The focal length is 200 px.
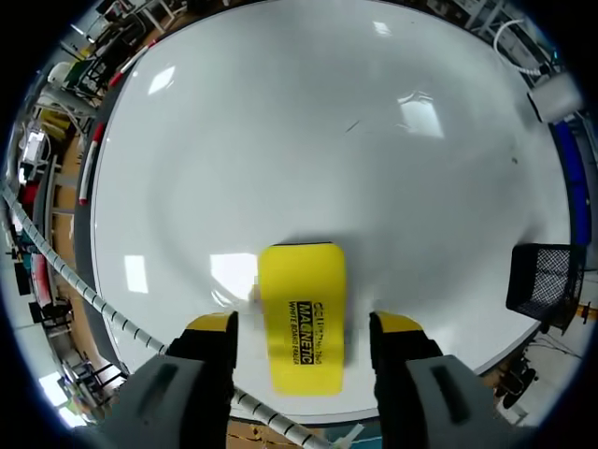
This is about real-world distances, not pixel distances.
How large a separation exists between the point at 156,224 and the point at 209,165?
7.4cm

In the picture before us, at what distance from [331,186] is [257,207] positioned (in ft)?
0.18

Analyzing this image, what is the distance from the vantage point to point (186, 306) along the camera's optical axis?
0.452 ft

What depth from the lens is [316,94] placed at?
5.41 inches

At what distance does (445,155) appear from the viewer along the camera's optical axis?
0.13m

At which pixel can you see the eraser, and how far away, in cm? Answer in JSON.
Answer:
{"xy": [301, 313], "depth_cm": 10.6}

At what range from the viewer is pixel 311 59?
5.49 inches

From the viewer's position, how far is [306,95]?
0.14 meters

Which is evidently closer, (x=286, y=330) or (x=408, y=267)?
(x=286, y=330)

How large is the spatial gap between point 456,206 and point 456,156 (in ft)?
0.15

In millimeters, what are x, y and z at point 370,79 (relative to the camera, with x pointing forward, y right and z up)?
(135, 61, 138)

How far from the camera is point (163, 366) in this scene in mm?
43

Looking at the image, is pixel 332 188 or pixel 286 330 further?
pixel 332 188

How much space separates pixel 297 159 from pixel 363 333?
13.7 centimetres

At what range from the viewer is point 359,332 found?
0.13m

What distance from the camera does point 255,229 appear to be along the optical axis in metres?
0.14

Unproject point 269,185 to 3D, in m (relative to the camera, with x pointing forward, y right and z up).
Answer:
(0.137, -0.024, 0.031)

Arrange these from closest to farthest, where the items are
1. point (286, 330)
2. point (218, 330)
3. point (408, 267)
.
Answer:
point (218, 330)
point (286, 330)
point (408, 267)
